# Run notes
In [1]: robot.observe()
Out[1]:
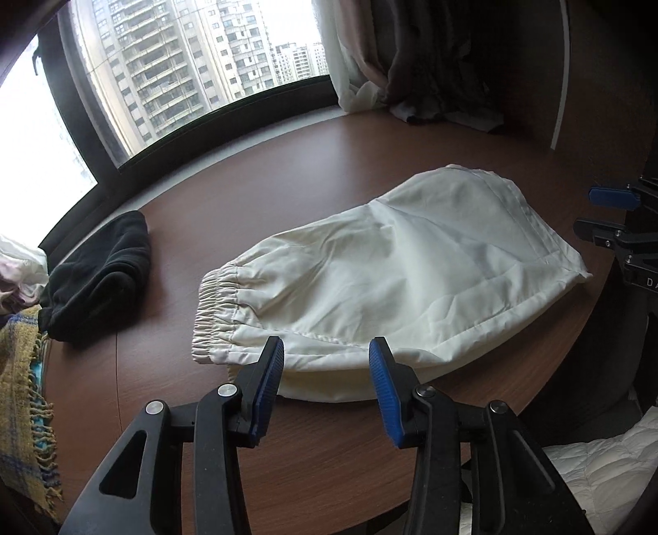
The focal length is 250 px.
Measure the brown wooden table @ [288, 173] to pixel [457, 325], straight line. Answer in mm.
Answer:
Approximately 355 mm
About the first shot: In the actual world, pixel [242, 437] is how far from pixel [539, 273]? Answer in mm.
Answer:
Approximately 269 mm
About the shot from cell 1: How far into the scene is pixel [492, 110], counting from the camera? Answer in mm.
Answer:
Approximately 441 mm
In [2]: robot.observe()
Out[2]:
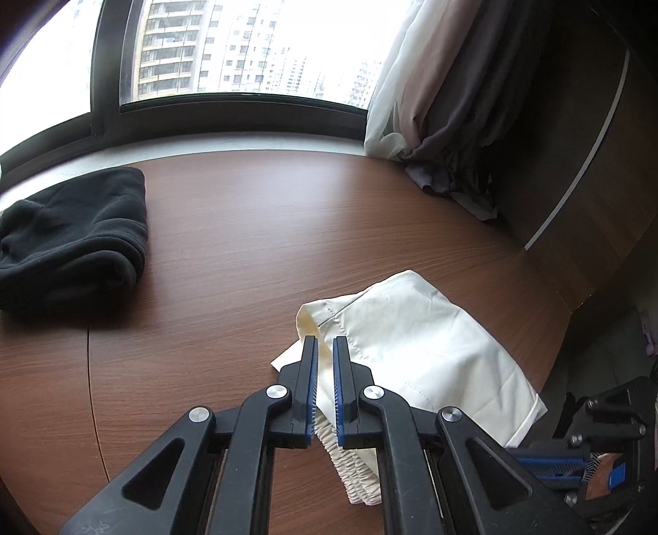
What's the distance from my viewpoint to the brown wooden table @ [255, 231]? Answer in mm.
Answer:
Approximately 305 mm
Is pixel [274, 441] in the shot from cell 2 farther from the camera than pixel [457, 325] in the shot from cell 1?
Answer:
No
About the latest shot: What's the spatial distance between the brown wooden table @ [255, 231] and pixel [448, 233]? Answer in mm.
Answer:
Approximately 370 mm
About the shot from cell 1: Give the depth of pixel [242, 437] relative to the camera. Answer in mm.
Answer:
Approximately 62 mm
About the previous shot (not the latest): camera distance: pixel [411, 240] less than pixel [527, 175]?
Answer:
Yes
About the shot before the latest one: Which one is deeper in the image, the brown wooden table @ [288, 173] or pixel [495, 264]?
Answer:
The brown wooden table @ [288, 173]
